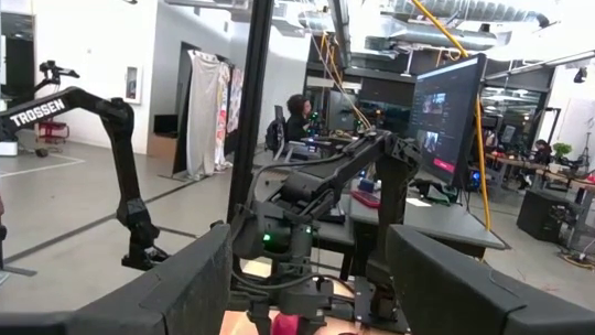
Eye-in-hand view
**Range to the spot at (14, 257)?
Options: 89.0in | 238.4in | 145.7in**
89.0in

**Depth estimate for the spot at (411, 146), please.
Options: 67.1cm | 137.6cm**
67.1cm

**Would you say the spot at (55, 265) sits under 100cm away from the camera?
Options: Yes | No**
No

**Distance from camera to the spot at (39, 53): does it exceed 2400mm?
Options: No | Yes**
Yes

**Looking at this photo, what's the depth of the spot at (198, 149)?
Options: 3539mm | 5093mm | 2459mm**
5093mm

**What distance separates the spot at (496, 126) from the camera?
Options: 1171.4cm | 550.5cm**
550.5cm

